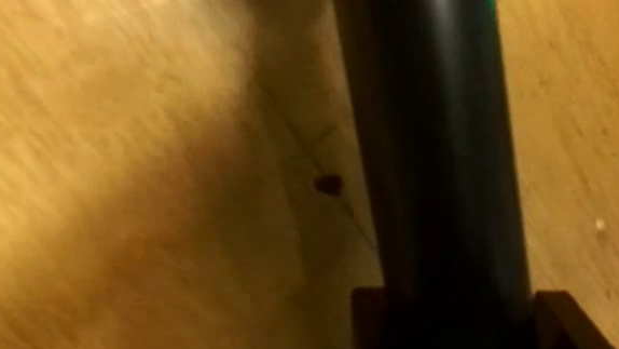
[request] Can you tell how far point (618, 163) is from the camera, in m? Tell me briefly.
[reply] The camera is separated from point (618, 163) by 0.204 m.
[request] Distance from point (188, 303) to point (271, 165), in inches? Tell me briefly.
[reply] The estimated distance from point (188, 303) to point (271, 165) is 1.4 in.
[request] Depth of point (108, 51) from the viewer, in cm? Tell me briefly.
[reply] Point (108, 51) is at a depth of 15.9 cm.
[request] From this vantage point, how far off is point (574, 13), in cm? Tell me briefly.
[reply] In this image, the depth of point (574, 13) is roughly 19.4 cm.
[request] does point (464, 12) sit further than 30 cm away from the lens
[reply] No.
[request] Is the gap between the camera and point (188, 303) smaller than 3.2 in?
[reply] No.
